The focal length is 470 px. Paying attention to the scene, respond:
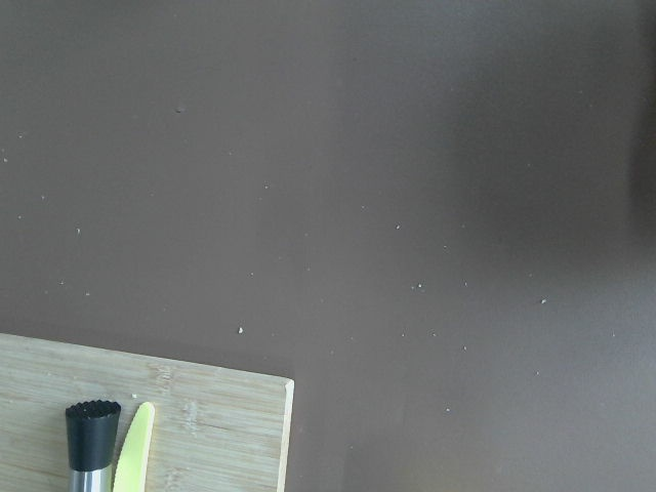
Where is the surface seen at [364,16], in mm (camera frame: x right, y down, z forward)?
(23, -151, 313)

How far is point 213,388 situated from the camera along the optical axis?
0.307m

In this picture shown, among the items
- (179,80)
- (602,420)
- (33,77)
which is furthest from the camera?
(33,77)

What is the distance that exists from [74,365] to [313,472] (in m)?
0.178

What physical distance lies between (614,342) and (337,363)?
0.167m

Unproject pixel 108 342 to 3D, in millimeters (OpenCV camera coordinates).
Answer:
(-158, 70, 339)

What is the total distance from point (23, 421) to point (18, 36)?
0.287 m

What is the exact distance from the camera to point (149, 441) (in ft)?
1.020

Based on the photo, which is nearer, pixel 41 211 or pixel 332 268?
pixel 332 268

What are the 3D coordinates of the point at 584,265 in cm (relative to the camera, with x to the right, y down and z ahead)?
(15.3, 1.3, 28.4)

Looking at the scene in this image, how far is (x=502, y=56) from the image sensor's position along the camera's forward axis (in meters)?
0.297

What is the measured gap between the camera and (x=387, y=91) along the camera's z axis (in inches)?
12.16

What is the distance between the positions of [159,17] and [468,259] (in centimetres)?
27.5

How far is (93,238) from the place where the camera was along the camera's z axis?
1.130 feet

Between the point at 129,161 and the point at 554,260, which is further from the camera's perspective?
the point at 129,161

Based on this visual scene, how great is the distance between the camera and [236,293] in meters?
0.323

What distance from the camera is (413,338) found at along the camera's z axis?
30.1 centimetres

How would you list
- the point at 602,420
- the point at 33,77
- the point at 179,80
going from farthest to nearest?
1. the point at 33,77
2. the point at 179,80
3. the point at 602,420

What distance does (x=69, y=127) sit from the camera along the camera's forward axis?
0.351 meters

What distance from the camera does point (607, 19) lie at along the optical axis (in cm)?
28.6

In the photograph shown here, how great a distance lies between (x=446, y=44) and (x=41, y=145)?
30.0cm

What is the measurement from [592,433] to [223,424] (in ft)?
0.739

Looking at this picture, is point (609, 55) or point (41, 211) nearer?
point (609, 55)
